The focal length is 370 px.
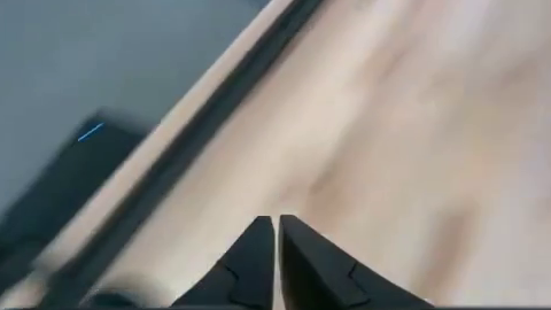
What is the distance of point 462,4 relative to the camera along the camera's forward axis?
43.4 cm

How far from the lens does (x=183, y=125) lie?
0.994ft

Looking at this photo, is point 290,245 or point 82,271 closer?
point 290,245

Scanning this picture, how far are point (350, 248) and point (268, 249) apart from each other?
0.744 ft

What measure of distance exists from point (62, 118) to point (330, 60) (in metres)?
1.174

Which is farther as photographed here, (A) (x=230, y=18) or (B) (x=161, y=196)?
(A) (x=230, y=18)

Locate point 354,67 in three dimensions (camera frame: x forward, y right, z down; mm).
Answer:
(373, 76, -85)

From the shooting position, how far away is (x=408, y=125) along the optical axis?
0.351 m

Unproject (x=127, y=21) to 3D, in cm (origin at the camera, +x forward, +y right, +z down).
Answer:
(145.9, -59.2, -53.5)

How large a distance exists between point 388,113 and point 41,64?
55.18 inches

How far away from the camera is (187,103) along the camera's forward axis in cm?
31.3

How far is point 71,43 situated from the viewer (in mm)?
1377

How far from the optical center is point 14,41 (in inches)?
53.03

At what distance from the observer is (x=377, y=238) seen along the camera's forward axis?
0.981 ft

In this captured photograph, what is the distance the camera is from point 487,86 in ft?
1.266

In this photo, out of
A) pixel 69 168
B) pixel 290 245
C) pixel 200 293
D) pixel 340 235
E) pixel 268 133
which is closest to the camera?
pixel 200 293

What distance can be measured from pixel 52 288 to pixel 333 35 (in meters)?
0.332

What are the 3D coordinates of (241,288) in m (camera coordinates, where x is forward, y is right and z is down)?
(0.063, -0.006, 0.023)

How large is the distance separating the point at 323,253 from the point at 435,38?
0.389 m

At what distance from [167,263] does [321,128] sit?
0.572 ft

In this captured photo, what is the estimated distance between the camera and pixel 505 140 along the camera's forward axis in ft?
1.179

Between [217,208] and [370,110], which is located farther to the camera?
[370,110]

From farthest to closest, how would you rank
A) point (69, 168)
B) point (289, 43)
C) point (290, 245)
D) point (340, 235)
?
point (69, 168) → point (289, 43) → point (340, 235) → point (290, 245)
